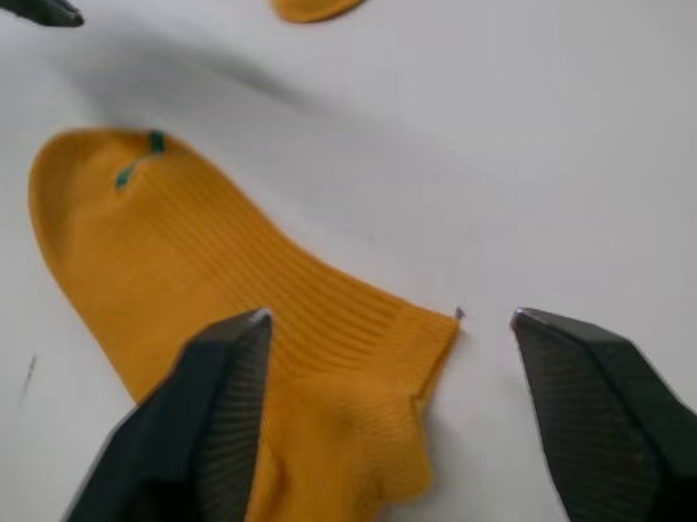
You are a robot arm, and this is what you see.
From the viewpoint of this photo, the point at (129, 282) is 0.190 m away.
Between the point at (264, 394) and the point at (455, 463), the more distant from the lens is the point at (455, 463).
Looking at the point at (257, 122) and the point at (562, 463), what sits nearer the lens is the point at (562, 463).
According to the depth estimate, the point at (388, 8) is 0.285 m from the camera.
